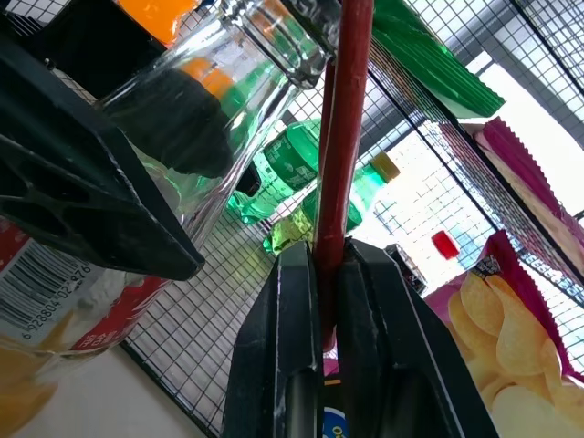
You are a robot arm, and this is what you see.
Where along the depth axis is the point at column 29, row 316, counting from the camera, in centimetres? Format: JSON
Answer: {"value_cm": 9.6}
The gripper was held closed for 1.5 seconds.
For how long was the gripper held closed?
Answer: The gripper was held closed for 1.5 seconds.
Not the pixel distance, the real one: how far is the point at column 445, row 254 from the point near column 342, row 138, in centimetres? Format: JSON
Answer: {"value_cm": 30.9}
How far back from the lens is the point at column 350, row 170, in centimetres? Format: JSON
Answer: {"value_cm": 8.2}
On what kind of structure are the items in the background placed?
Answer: Wire mesh shelving
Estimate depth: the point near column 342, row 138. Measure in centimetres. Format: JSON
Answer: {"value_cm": 8.0}
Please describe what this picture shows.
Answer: The picture shows a black gripper holding a long red object beside a clear glass container, with green bottles and snack bags on wire mesh racks in the background.
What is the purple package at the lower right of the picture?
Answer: A bag of potato chips
